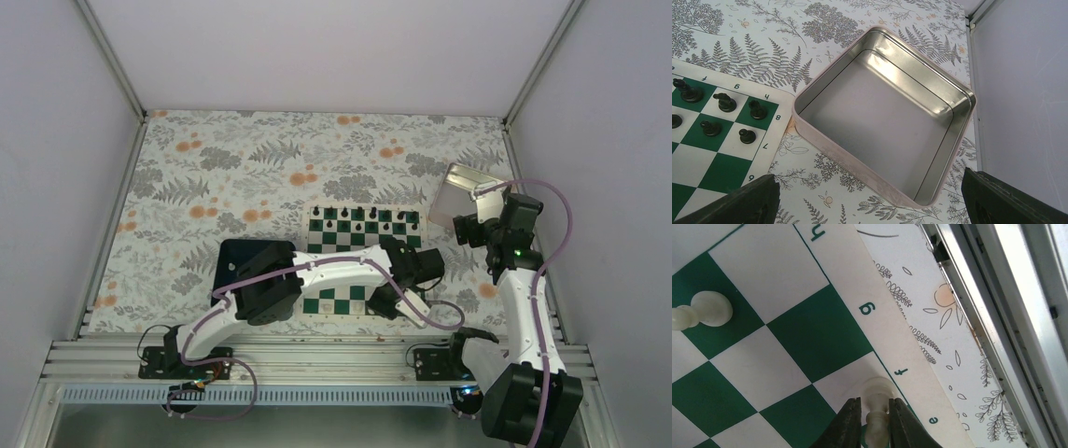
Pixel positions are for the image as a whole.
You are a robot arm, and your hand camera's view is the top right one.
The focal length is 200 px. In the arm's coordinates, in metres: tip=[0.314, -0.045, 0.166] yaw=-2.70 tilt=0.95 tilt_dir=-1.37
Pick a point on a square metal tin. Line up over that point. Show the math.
Square metal tin: at (826, 149)
Going straight down, the gripper lands at: (834, 201)
Offset right in the picture ≈ -0.017 m
Offset up in the picture ≈ 0.055 m
Picture right, in the arm's axes = (cos(yaw), sin(yaw)) = (cos(-2.70), sin(-2.70)) = (-0.904, -0.427)
Picture up, in the arm's axes = (-sin(yaw), cos(yaw)) = (0.427, -0.904)
Move = offset right × picture right + offset up × picture up = -0.017 × (-0.904, -0.427) + 0.055 × (0.427, -0.904) = (0.039, -0.042) m
New position = tip + move = (0.314, -0.045) + (0.039, -0.042) = (0.353, -0.087) m
Length of the move = √(0.039² + (-0.042)²) = 0.057 m
Already lined up (within 0.02 m)? 0.057 ≥ 0.02, so no
